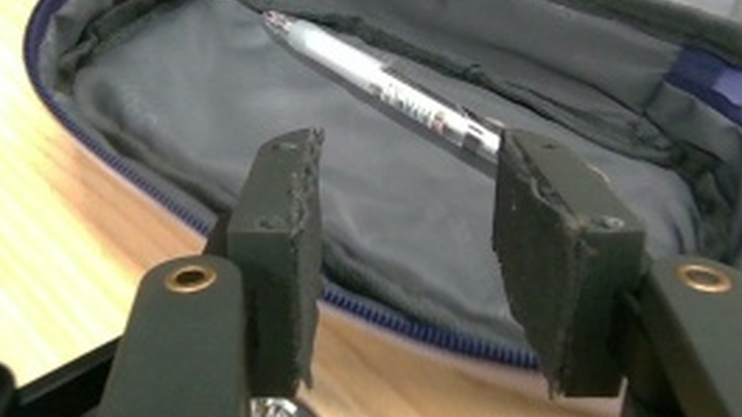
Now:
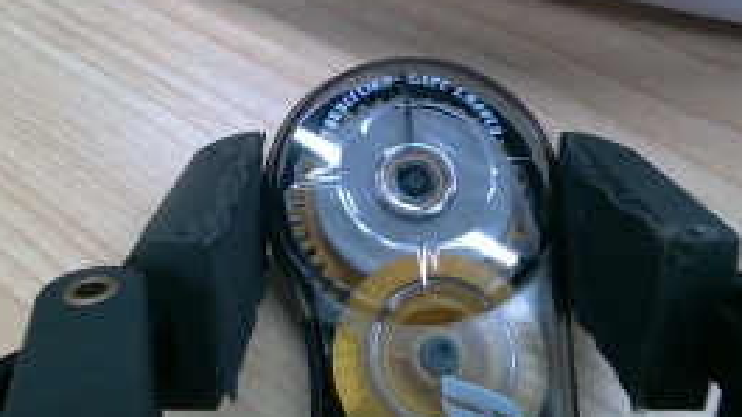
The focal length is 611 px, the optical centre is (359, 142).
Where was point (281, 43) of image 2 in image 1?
hidden
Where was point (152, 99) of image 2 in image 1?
[49, 340]
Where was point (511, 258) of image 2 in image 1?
out of view
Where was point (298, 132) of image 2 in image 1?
hidden
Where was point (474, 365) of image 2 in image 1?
out of view
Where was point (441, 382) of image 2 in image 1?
out of view
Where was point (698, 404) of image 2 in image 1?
on the gripper
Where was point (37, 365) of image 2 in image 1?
on the gripper
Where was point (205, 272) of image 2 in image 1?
on the gripper
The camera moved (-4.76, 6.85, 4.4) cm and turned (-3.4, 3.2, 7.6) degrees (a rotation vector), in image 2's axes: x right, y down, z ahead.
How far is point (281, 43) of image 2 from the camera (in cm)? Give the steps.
Match in image 1: hidden, so can't triangulate
Estimated depth ≈ 13.6 cm
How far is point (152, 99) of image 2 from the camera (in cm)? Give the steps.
Match in image 1: (49, 340)
Lens distortion: small
Corrected for the turn = (49, 340) rotated by (3.4, -3.2, -7.6) degrees = (39, 347)
Shift in y = 347 − 99 = 248 px
Pixels from centre = 347 − 142 = 205 px
Depth = (focal length × move down − pixels from centre × move ahead) ÷ shift = (611 × 6.85 − 205 × 4.4) ÷ 248 = (4185.35 − 902) ÷ 248 = 3283.35 ÷ 248 = 13.2 cm
